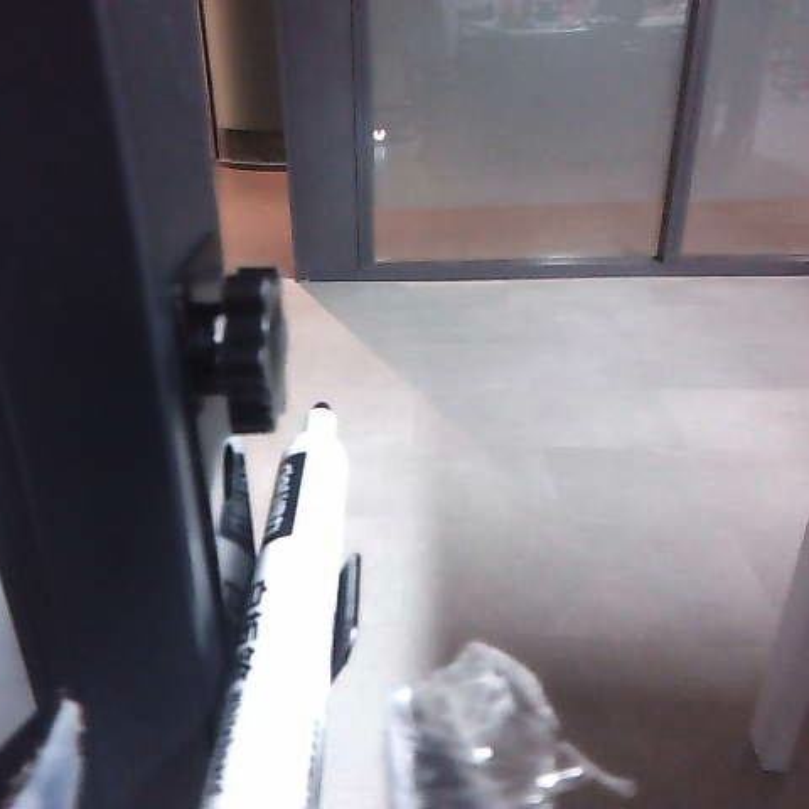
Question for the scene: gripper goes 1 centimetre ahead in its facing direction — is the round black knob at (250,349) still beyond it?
Yes

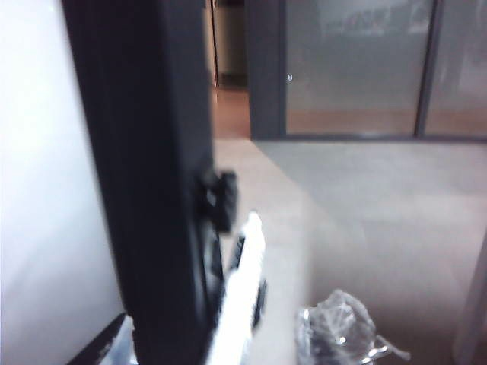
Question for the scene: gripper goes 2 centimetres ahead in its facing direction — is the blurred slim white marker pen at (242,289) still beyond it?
Yes

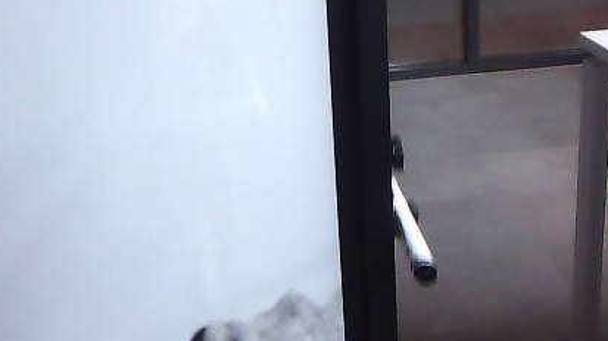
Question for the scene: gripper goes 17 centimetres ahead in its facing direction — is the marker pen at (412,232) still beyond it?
Yes

